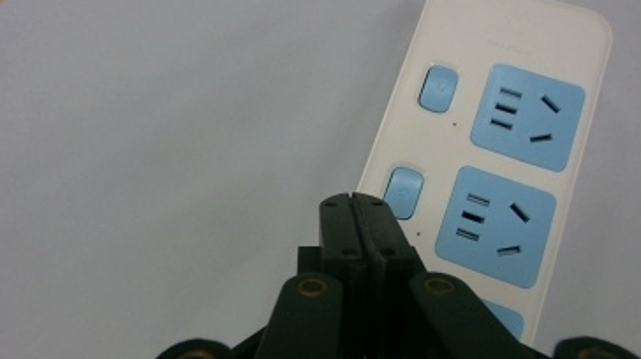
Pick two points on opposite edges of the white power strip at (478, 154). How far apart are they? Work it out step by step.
Actual size ≈ 6.9 cm
Edges: (381, 128), (572, 181)
Size in the image = √((572 - 381)² + (181 - 128)²) = 198 px
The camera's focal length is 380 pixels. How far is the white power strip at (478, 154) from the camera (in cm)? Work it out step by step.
Depth = focal length · actual size / size in the image = 380 · 6.9 / 198 = 13.2 cm
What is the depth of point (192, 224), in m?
0.167
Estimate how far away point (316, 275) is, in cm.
7.5
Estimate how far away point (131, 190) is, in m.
0.172
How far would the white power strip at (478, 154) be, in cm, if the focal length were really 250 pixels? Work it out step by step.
Depth = focal length · actual size / size in the image = 250 · 6.9 / 198 = 8.7 cm
